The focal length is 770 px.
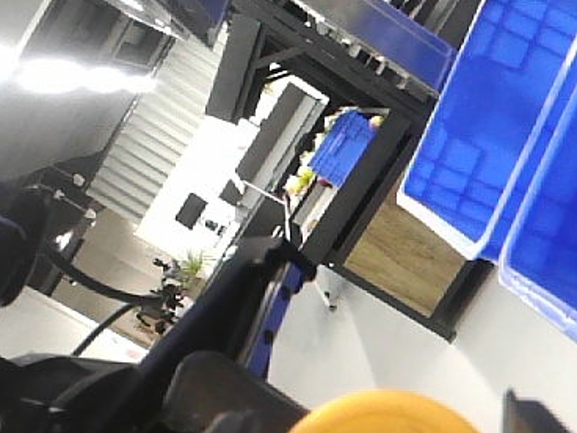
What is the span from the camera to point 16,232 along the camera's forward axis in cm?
19.9

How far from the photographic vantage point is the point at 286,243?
236 mm

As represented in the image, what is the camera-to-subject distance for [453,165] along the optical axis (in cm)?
98.7

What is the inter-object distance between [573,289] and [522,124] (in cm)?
48.0

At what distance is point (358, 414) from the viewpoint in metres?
0.114

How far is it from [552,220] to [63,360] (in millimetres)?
408

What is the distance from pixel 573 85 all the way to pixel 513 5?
417mm

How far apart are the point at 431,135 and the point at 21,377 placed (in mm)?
823

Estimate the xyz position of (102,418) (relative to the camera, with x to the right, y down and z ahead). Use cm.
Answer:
(-4.5, 5.0, 19.5)

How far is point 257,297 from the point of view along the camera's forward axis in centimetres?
22.8

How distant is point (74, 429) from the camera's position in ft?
0.628

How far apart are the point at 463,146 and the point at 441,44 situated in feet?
0.460

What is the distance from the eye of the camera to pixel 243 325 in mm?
222

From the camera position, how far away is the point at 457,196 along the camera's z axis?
3.254 ft

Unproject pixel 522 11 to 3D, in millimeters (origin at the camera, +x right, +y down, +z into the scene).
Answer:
(294, -257, 963)

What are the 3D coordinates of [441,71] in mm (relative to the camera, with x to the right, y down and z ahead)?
(203, -193, 1022)

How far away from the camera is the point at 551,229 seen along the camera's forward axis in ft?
1.787
